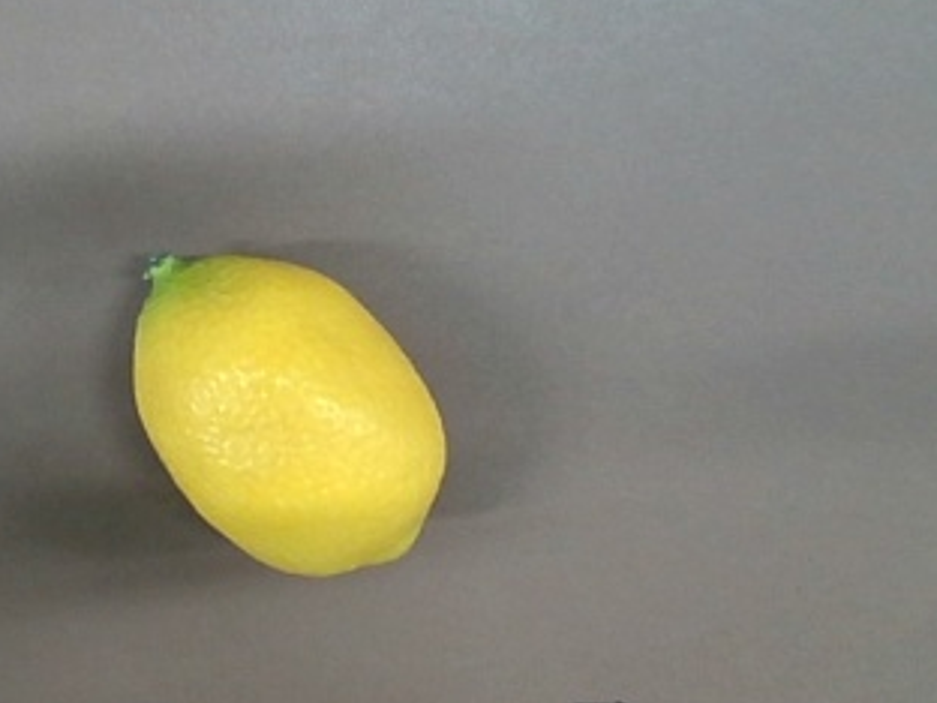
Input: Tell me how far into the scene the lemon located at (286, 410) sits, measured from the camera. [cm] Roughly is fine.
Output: 28 centimetres.
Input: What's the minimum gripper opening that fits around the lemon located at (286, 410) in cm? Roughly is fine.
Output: 7 centimetres.
